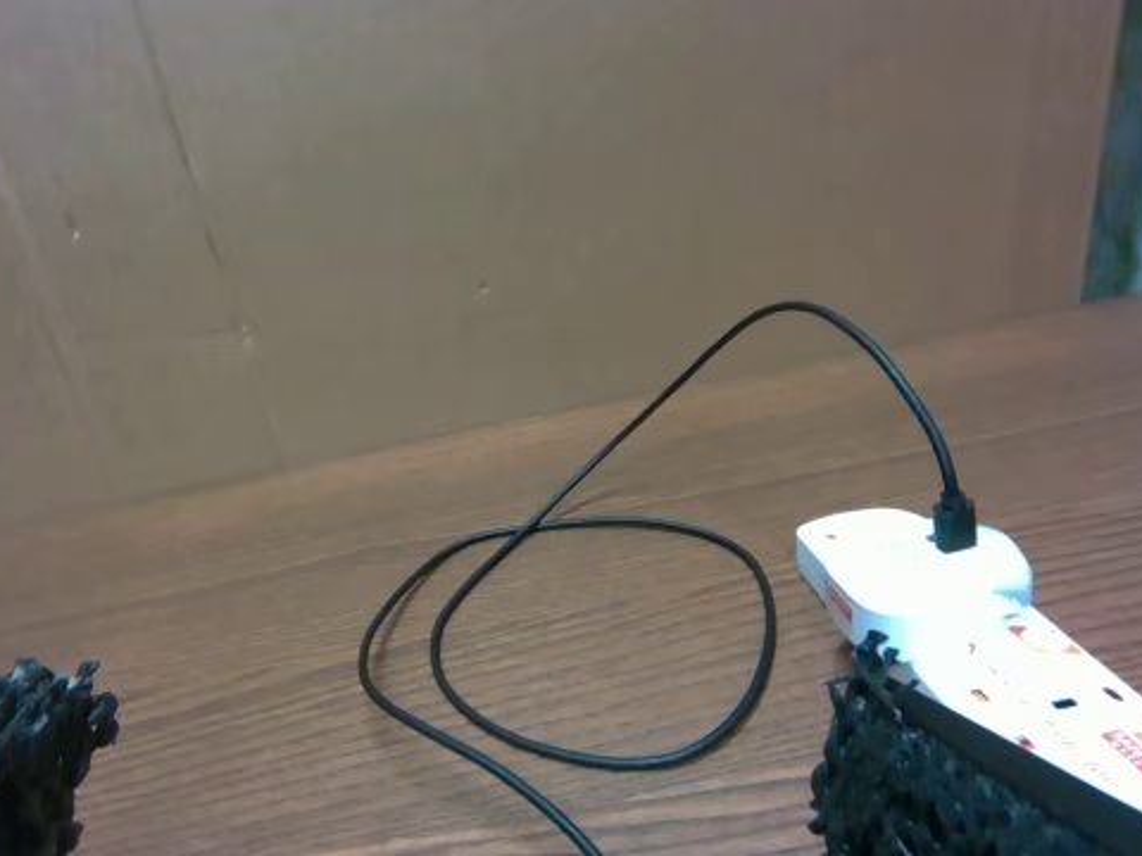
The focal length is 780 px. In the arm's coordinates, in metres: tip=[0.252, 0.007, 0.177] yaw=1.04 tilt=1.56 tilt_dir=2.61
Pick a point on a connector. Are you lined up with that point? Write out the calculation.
Connector: at (955, 521)
Where the gripper would land if it went straight down: below the image
Offset right in the image ≈ 0.163 m
Offset up in the image ≈ 0.180 m
Image right, in the arm's axes = (cos(yaw), sin(yaw)) = (cos(1.04), sin(1.04)) = (0.506, 0.862)
Image up, in the arm's axes = (-sin(yaw), cos(yaw)) = (-0.862, 0.506)
Move = offset right * image right + offset up * image up = 0.163 * (0.506, 0.862) + 0.180 * (-0.862, 0.506) = (-0.073, 0.232) m
New position = tip + move = (0.252, 0.007) + (-0.073, 0.232) = (0.179, 0.239) m
Length of the move = sqrt((-0.073)^2 + 0.232^2) = 0.243 m
Lined up (within 0.02 m)? 0.243 >= 0.02, so no
